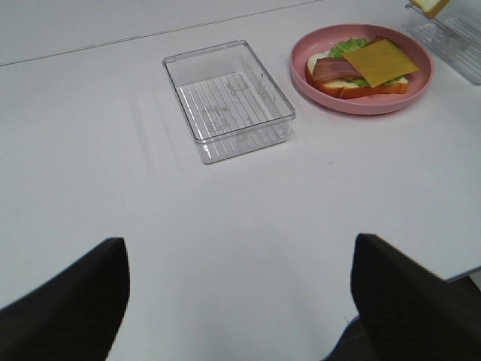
1. In a smallest-to-largest lineup, would putting the sandwich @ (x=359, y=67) before the bacon strip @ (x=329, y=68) be a mistake? Answer in JSON.
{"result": "yes"}
2. If the picture stays fixed, which way must the frame move to put the bacon strip in the centre, right or left? Answer in JSON.
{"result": "right"}
3. Suppose a robot drags the sandwich a little to the left. Relative to the image, is that toward the centre or away from the centre? Answer in JSON.
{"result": "toward the centre"}
4. Which border of the image, right or left, is nearer to the bacon strip? Answer in JSON.
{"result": "right"}
5. Would a photo of the bacon strip taken from the same distance as one of the sandwich show it larger? Answer in JSON.
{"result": "no"}
6. When the sandwich is dragged toward the photo's centre, which side of it leads, right or left? Answer in JSON.
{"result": "left"}
